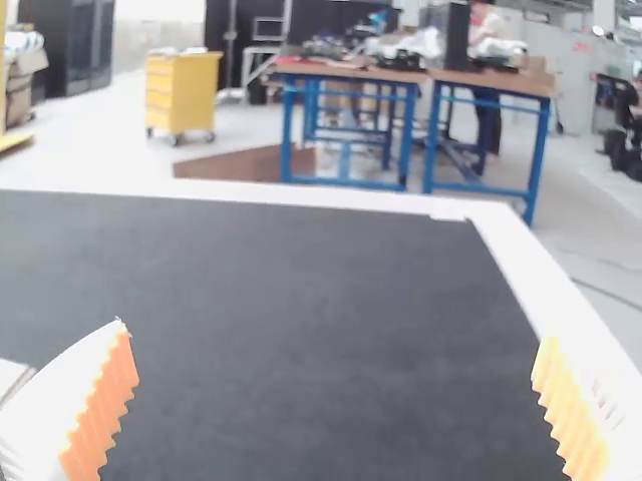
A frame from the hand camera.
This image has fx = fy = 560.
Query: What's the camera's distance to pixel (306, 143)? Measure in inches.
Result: 157.0 in, roughly.
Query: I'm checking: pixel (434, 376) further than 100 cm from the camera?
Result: No.
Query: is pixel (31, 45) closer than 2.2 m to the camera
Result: No.
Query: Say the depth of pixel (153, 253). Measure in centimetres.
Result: Pixel (153, 253) sits about 75.4 cm away.
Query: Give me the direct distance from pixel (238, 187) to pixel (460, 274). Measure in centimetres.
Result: They're about 52.4 cm apart.
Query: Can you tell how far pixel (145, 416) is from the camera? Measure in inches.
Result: Around 16.8 in.
